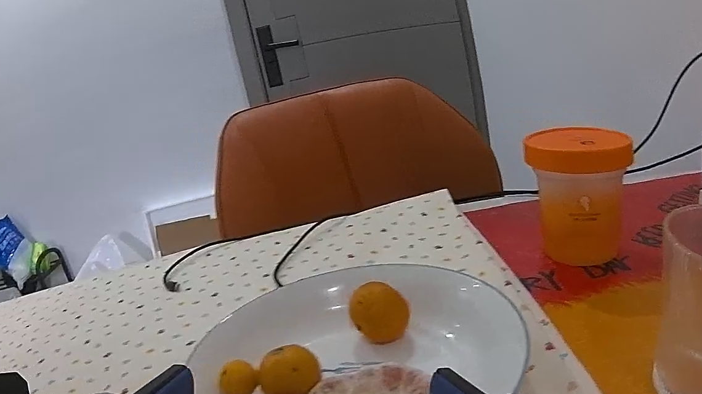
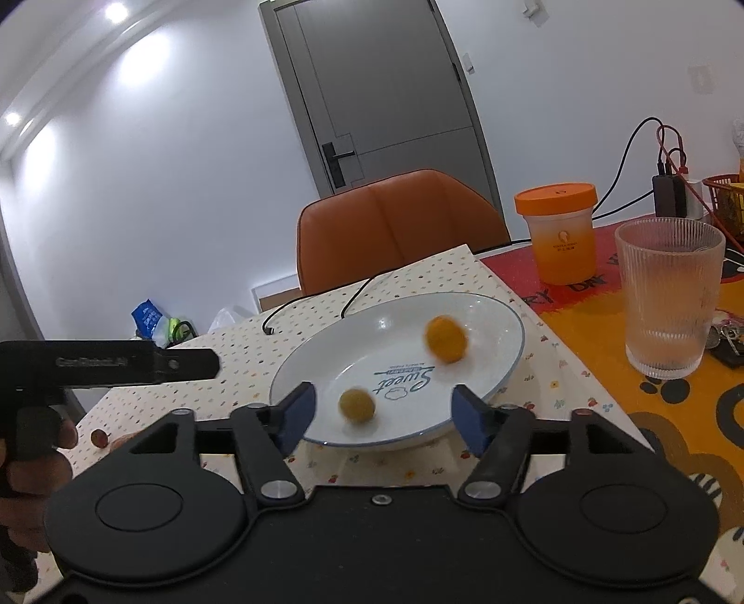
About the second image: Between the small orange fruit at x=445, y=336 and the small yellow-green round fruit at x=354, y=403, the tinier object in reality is the small yellow-green round fruit.
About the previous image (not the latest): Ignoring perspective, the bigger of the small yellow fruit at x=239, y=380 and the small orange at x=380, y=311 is the small orange.
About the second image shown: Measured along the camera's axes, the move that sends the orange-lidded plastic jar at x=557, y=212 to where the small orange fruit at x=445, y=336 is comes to 13 cm left, 12 cm down and 5 cm back.
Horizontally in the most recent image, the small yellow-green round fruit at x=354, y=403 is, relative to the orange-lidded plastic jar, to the left.
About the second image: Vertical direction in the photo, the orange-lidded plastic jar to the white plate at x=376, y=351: down.
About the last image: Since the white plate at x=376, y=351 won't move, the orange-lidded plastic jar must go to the left in the image to meet it.
